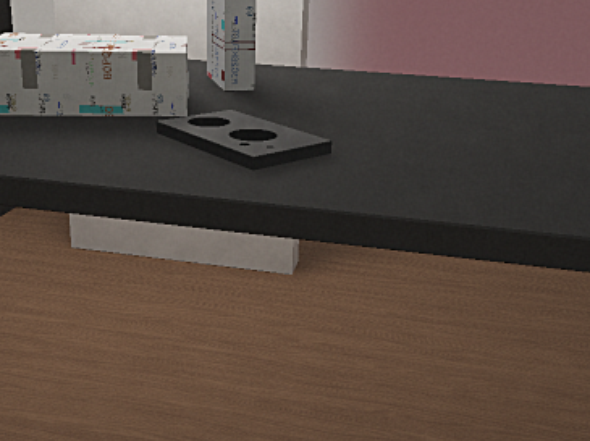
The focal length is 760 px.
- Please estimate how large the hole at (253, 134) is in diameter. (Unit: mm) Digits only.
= 52
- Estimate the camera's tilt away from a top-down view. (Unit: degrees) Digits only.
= 69
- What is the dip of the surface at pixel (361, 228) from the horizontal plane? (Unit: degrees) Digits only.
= 90
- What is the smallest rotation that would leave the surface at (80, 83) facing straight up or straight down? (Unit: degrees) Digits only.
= 90
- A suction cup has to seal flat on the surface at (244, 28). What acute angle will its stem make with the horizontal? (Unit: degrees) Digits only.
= 0
